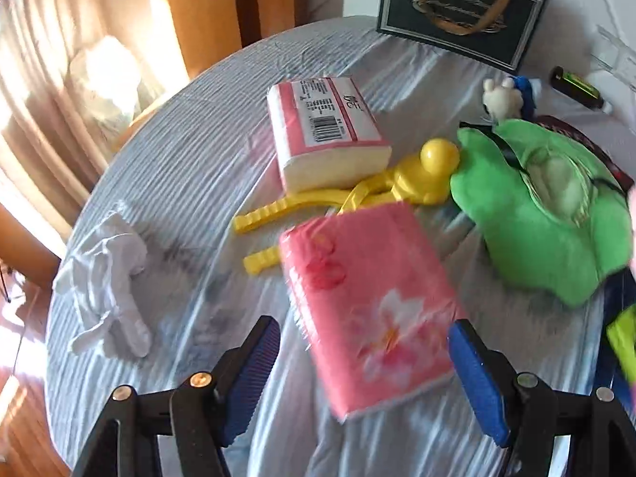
> How wide is the pink box near (x=374, y=296) from the gripper's point of view?
0.084 m
